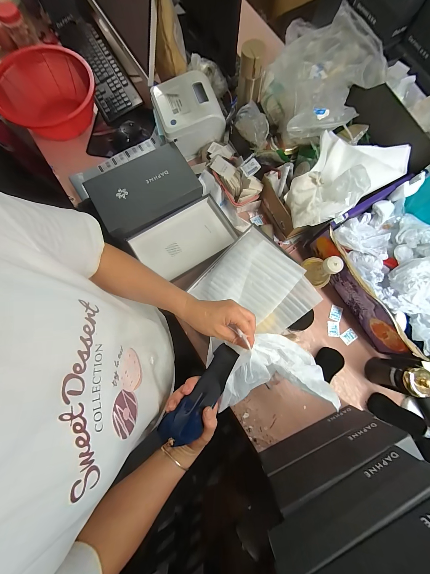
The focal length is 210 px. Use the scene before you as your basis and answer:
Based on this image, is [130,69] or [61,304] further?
[130,69]

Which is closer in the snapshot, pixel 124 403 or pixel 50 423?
pixel 50 423

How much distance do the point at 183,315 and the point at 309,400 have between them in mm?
485

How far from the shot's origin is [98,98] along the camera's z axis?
719mm

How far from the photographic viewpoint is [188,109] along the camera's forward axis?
0.625 meters

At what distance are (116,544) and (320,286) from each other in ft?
2.056

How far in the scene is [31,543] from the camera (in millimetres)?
170

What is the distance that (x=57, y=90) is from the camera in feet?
2.370

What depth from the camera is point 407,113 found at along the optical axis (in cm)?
57.4

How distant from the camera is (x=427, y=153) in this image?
0.617m

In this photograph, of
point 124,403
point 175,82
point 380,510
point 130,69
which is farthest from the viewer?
point 130,69

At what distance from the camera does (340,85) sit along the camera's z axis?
563 mm

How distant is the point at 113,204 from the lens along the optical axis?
1.983 ft

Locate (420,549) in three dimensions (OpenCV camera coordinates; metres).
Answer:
(0.262, 0.335, 0.273)

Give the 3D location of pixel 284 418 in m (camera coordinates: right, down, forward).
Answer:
(0.194, 0.369, 0.598)

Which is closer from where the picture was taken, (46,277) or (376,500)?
(46,277)

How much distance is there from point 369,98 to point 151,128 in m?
0.647

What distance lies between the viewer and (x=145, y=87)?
2.509 feet

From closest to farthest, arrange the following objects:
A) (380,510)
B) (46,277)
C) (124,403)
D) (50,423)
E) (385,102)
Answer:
(50,423)
(46,277)
(124,403)
(380,510)
(385,102)

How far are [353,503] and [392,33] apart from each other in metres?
1.142

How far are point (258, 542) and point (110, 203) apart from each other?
5.074 feet

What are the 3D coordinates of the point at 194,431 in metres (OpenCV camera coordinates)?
(-0.031, 0.224, 0.331)

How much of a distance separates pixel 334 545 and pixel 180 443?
0.896 ft
